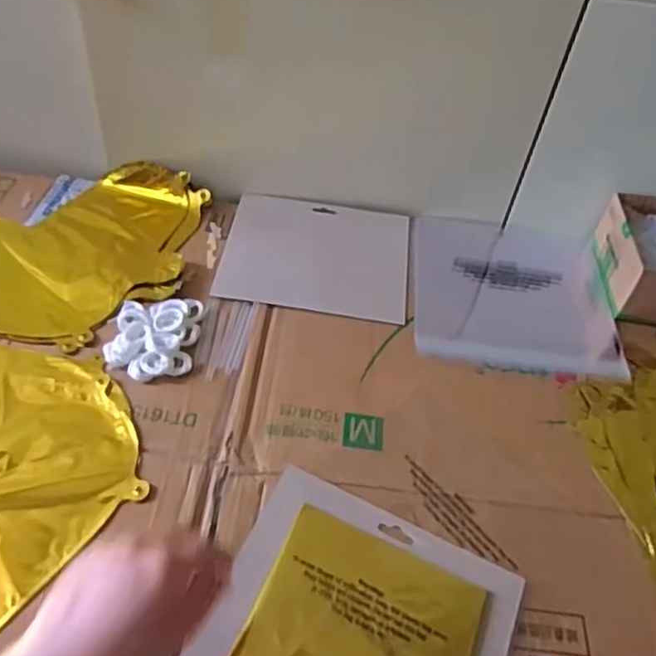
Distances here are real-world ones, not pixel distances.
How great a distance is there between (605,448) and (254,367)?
311 millimetres

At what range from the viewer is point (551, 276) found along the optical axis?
2.325 ft

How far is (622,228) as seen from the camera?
663 millimetres

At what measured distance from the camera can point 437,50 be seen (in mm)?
670

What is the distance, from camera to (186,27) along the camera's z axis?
63.2 centimetres

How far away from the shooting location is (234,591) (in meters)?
0.471

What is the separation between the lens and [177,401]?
56.5 cm

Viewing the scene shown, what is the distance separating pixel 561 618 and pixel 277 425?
0.251 m

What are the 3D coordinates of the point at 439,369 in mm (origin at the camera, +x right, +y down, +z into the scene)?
(103, 35, 611)

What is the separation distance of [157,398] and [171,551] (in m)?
0.220

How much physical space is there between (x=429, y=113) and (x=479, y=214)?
13.1 centimetres

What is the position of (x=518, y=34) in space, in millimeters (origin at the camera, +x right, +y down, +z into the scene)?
(196, -305, 655)

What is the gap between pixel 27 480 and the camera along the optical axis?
1.671 ft

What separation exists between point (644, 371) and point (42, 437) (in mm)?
541

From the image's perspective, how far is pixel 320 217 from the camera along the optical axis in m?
0.732

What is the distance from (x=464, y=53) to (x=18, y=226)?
50.4 cm

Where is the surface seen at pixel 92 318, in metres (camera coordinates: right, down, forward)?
(-0.218, -0.012, 0.604)

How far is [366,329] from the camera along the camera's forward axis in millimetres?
637
